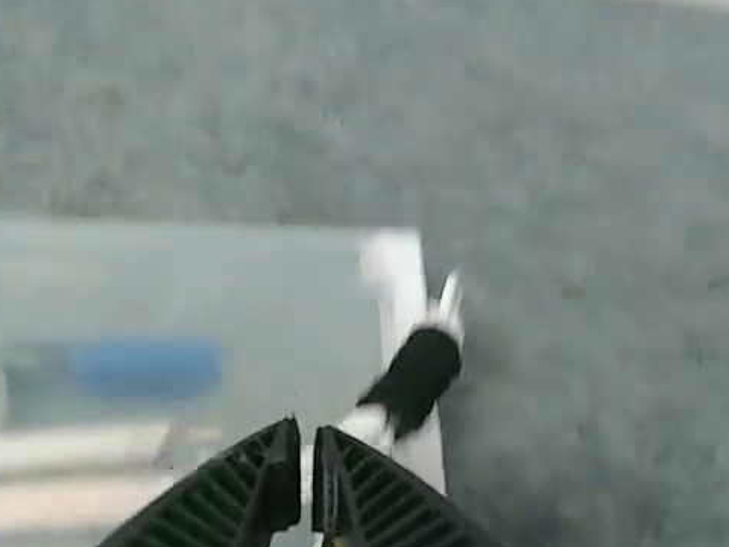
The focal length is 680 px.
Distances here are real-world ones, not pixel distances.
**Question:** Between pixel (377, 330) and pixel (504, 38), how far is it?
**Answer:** ~183 millimetres.

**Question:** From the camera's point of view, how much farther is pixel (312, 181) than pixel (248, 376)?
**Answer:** ~49 millimetres.

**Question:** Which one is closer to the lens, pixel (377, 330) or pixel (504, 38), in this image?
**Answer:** Pixel (377, 330).

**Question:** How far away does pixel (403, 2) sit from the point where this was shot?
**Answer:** ~358 millimetres.

